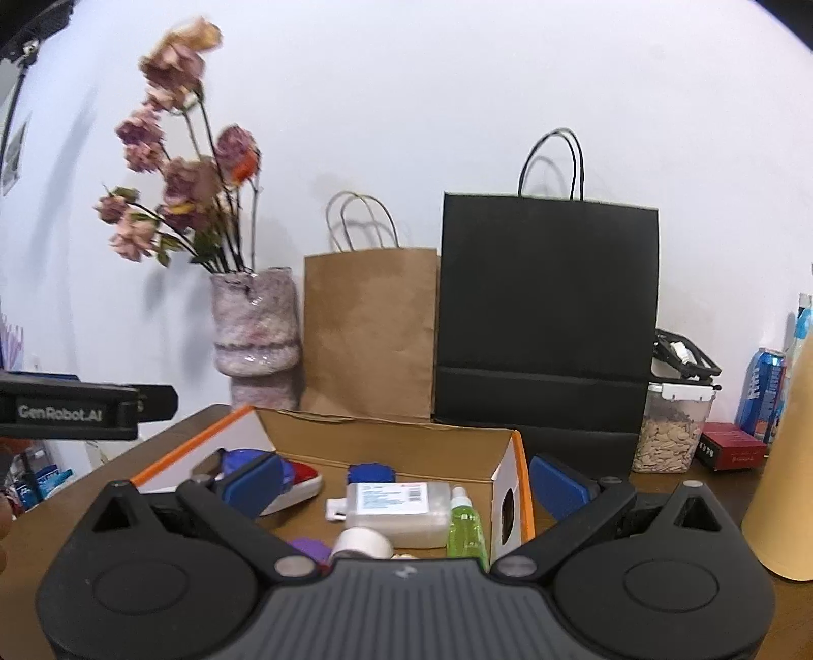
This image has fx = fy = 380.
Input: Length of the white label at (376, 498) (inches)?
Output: 2.2 in.
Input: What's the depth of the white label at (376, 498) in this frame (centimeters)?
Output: 28.1 cm.
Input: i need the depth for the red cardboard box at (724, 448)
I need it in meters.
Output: 0.364 m.
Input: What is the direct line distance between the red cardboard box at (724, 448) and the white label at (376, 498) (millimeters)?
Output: 454 mm.
